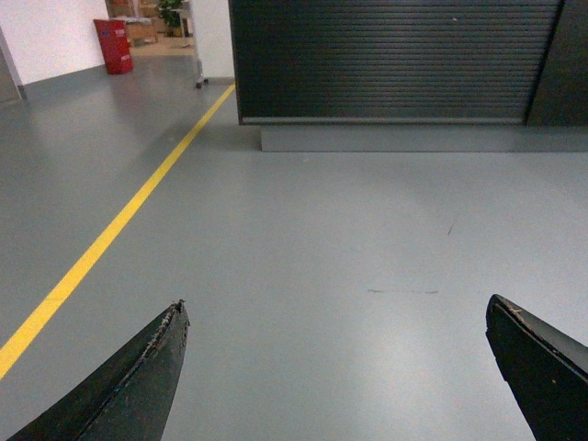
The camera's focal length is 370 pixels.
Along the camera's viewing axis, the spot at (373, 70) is 1.58 metres out.
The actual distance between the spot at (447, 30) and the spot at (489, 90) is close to 0.33 metres.
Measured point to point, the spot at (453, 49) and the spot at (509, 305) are 1.75 metres apart.
